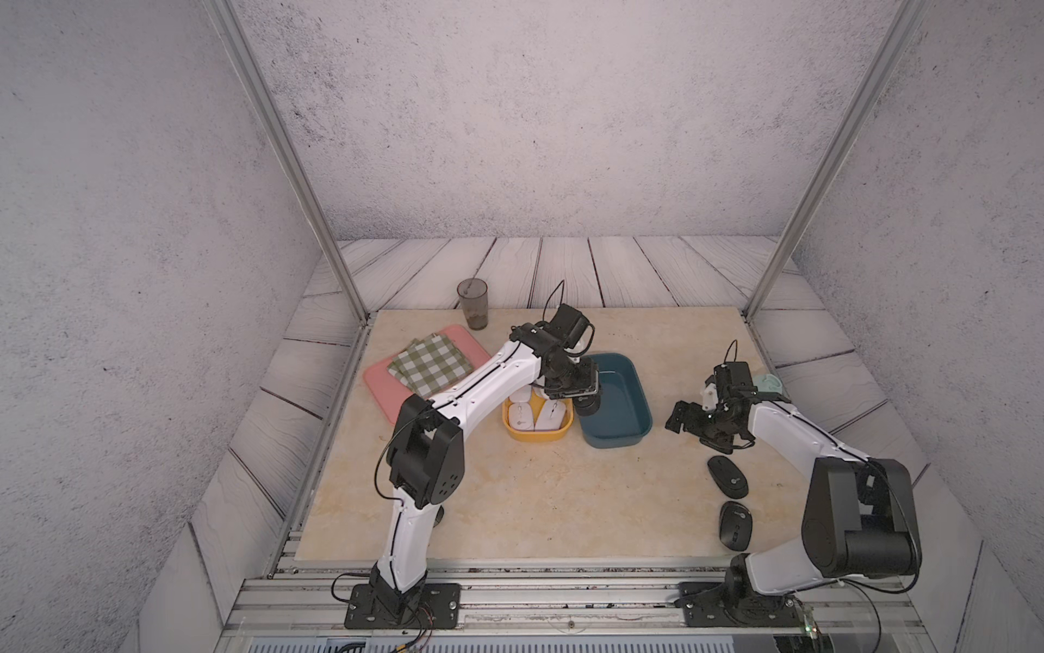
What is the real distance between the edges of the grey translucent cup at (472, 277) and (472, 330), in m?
0.150
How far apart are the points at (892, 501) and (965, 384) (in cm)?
36.7
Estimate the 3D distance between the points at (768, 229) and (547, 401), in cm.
72.4
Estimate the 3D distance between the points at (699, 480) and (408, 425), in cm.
67.8
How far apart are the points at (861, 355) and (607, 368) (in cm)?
53.1
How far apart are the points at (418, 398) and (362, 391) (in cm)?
60.4
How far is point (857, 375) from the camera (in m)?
0.863
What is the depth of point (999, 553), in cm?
60.6
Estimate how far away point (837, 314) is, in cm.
92.8
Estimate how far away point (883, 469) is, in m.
0.457
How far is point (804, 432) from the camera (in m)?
0.548
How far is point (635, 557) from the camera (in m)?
0.807
